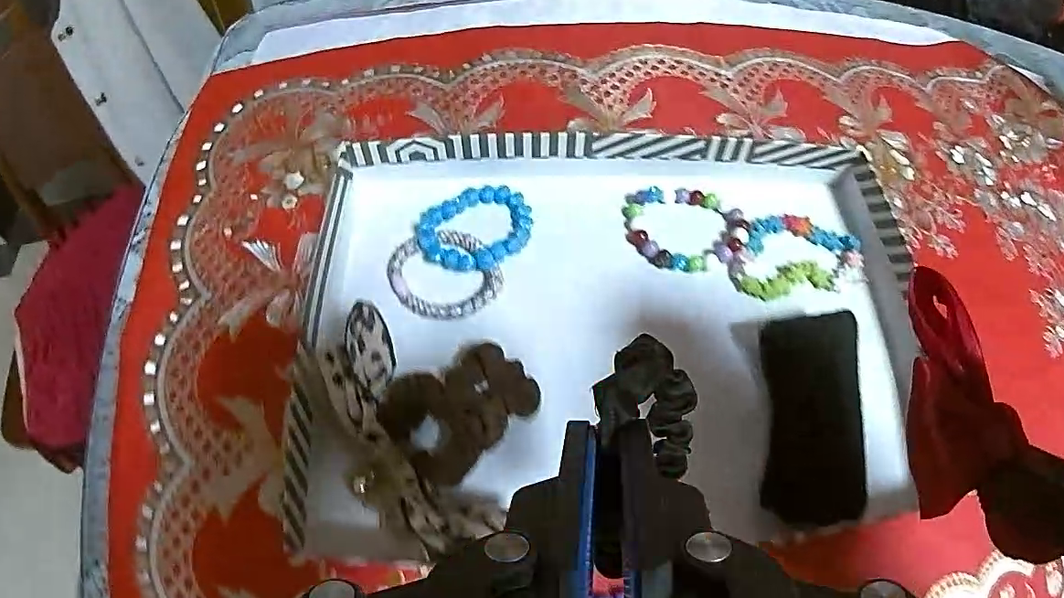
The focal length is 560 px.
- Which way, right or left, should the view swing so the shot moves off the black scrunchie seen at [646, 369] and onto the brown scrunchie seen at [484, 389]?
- Left.
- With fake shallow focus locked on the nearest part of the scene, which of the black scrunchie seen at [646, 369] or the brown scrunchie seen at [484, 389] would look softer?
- The brown scrunchie.
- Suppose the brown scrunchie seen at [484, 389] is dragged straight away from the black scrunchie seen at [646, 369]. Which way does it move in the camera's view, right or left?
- Left.
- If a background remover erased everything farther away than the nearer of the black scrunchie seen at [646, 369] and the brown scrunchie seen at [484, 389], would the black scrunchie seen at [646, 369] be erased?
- No.
